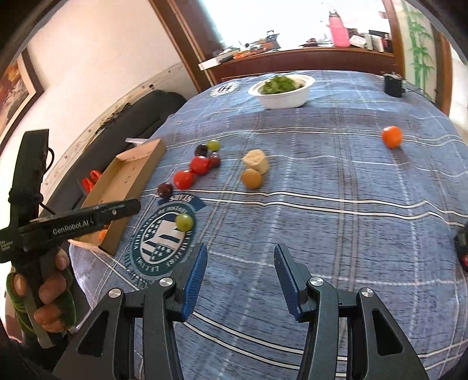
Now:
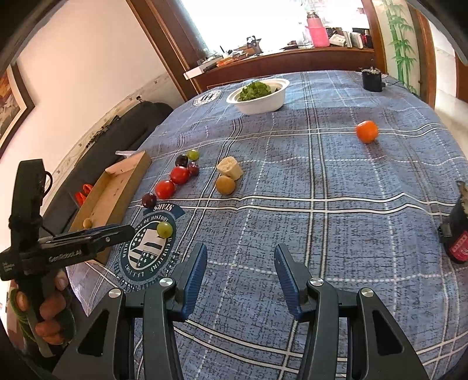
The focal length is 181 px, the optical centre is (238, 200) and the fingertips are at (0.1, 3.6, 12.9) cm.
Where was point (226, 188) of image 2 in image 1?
[253, 182]
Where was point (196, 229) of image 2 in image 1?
[219, 223]
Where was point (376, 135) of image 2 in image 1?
[400, 141]
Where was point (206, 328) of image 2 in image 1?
[231, 330]
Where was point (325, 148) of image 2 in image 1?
[351, 149]
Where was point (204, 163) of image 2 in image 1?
[226, 154]
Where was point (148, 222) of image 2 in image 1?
[163, 213]
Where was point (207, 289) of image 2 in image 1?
[232, 288]
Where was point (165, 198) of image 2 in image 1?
[184, 188]
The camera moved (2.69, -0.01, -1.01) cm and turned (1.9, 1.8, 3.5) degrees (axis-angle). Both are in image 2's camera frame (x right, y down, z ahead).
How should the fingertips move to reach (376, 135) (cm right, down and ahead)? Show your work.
Match in image 1: (400, 141)
Lens distortion: too large to triangulate
Depth by eye: about 18.9 cm
Right of the camera: about 19.6 cm
Down from the camera: about -9.4 cm
From the fingertips = (right, down, depth) - fingertips = (19.6, -9.4, 18.9) - (0.1, 3.6, 12.9) = (19.5, -13.0, 6.0) cm
Would the fingertips close on that exact spot? no
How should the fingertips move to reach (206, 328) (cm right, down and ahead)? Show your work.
Match in image 1: (231, 330)
Lens distortion: too large to triangulate
Depth by eye: about 13.7 cm
Right of the camera: about -3.0 cm
Down from the camera: about 12.0 cm
From the fingertips = (right, down, depth) - fingertips = (-3.0, 12.0, 13.7) - (0.1, 3.6, 12.9) = (-3.1, 8.4, 0.8) cm
Would the fingertips close on that exact spot? no
